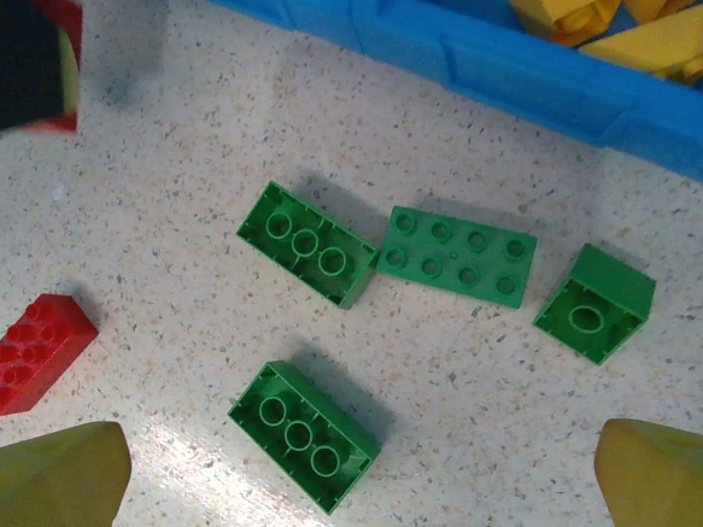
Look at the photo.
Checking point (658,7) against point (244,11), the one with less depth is point (658,7).
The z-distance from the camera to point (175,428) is 0.245 m.
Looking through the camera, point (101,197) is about 0.277 m away.
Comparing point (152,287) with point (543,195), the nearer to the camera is point (543,195).
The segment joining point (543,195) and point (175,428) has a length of 0.217 m.
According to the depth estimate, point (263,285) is 0.244 m from the camera.
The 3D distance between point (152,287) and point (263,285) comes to 0.066 m.
